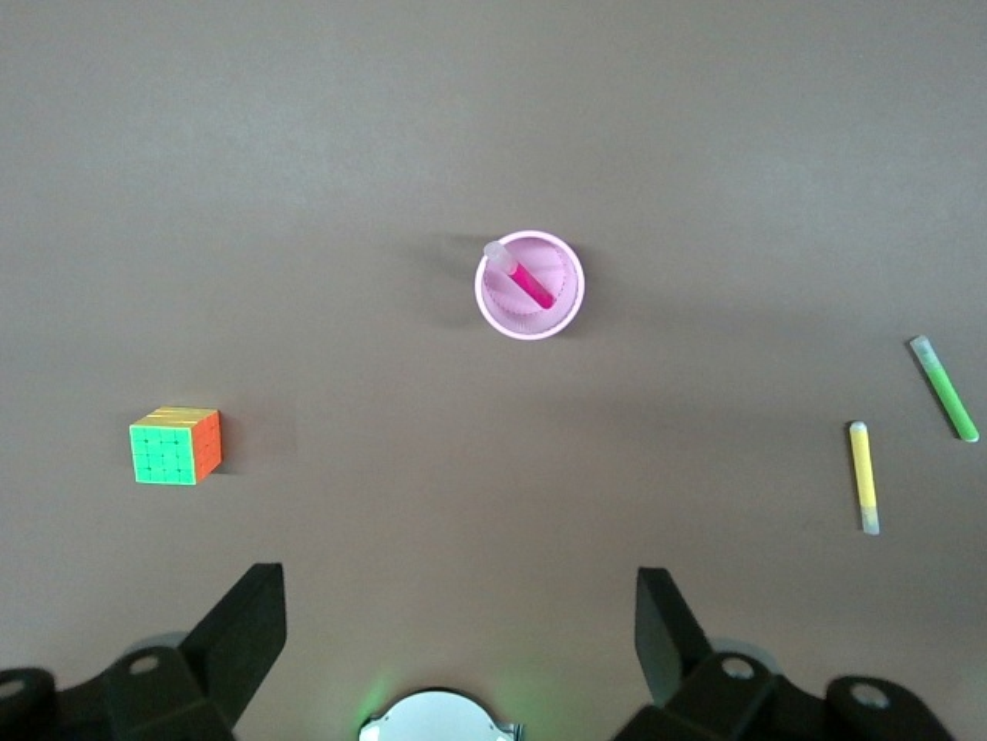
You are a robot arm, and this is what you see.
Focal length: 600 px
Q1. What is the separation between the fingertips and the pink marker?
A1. 35.0 cm

